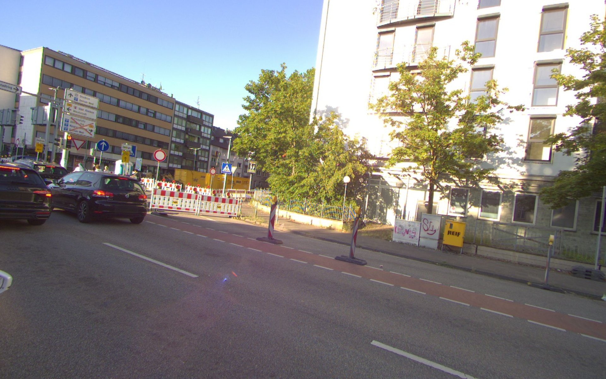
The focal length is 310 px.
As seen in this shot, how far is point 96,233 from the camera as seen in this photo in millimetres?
7790

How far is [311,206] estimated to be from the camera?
61.0ft

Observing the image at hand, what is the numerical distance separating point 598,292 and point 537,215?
839cm

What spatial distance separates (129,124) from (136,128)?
1764 millimetres

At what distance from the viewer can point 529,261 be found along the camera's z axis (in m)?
11.7

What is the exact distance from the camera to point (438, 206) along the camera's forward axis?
16158 mm

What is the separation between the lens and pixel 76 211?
29.9 ft

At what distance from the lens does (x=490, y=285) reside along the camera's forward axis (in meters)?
8.10

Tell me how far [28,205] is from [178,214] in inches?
248

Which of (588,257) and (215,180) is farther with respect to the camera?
(215,180)

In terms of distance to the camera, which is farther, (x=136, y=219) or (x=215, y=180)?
(x=215, y=180)

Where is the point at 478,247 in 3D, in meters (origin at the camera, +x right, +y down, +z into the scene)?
(7.05, 1.93, 12.62)

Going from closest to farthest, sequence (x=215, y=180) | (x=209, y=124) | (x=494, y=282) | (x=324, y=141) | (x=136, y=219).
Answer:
(x=494, y=282), (x=136, y=219), (x=324, y=141), (x=215, y=180), (x=209, y=124)

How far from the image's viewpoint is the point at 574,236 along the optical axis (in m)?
15.4

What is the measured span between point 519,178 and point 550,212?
2138 millimetres

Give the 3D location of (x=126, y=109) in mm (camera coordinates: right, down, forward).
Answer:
(-34064, -16239, 59497)

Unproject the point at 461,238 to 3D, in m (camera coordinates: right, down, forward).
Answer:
(6.22, 1.54, 12.33)

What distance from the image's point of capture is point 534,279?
31.5ft

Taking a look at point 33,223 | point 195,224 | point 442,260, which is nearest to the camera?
point 33,223

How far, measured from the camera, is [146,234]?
8.60 metres

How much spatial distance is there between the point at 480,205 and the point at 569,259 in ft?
19.3

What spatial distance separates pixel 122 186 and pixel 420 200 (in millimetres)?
15714

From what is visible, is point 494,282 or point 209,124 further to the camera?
point 209,124
